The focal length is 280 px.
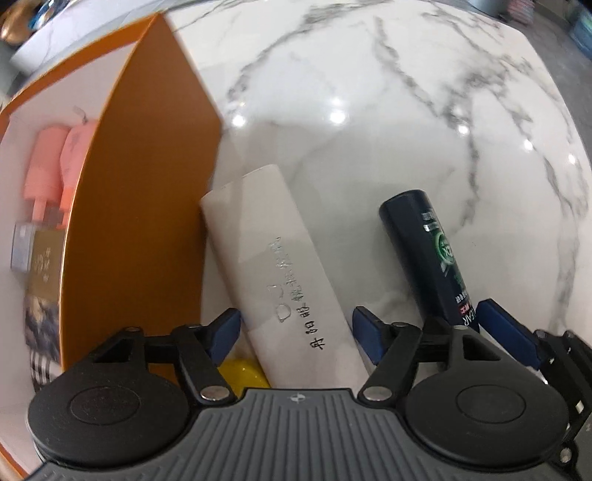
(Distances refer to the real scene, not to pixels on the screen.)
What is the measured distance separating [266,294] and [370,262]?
73mm

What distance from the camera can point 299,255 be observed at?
0.151 meters

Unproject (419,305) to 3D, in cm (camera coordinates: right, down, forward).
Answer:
(7.0, 3.3, 14.5)

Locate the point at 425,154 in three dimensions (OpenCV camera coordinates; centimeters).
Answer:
(9.8, -7.1, 18.7)

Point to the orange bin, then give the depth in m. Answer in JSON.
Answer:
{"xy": [140, 221], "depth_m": 0.113}

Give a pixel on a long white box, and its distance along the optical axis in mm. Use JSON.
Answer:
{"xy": [281, 273], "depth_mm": 148}

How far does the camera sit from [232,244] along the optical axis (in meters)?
0.157

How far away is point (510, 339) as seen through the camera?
4.49 inches

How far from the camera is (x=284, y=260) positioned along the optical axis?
151 mm

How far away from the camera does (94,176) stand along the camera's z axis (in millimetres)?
81

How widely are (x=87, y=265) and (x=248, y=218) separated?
96mm

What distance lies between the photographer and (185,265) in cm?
16.1

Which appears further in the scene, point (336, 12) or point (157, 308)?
point (336, 12)

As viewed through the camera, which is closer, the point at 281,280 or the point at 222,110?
the point at 281,280

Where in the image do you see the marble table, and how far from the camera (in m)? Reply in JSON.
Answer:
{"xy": [370, 110], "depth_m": 0.198}

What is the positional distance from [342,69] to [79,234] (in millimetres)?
235

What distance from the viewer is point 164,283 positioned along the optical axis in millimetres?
136

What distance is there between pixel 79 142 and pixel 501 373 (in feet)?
0.995

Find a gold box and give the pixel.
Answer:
(41,266)

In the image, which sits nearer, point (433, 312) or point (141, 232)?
point (141, 232)

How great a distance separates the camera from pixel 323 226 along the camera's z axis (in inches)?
7.21
